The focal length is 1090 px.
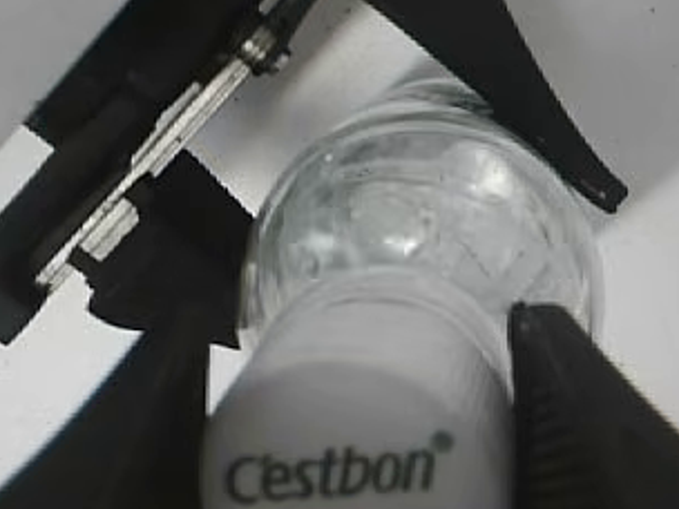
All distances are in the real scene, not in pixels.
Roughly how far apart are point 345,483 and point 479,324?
0.089 feet

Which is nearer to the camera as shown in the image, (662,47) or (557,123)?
(557,123)

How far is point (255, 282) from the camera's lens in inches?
6.57

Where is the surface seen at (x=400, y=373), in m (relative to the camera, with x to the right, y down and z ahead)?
(0.006, 0.011, 0.104)

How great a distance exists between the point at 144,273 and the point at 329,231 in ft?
0.199

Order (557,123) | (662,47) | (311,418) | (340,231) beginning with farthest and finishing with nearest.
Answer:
1. (662,47)
2. (557,123)
3. (340,231)
4. (311,418)

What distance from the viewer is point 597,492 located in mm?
85

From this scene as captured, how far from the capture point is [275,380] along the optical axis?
0.350 ft

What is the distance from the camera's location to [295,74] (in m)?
0.280

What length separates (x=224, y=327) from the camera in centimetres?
21.3

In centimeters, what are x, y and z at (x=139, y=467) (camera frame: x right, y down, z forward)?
(-1.6, 1.7, 8.9)

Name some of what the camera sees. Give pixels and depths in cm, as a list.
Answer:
- cap (356, 501): 10.4 cm

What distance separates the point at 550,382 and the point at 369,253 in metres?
0.059

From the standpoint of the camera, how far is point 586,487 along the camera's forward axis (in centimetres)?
8.8

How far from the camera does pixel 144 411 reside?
0.096 m

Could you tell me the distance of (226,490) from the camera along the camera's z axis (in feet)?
0.352

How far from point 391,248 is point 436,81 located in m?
0.119

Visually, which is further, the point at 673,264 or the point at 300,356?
the point at 673,264
